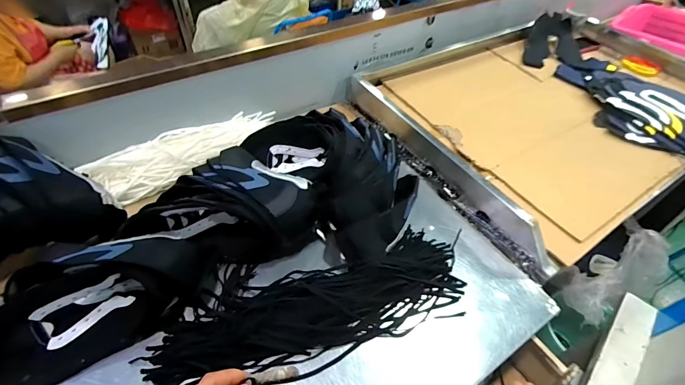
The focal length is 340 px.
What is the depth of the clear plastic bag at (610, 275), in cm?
111.6
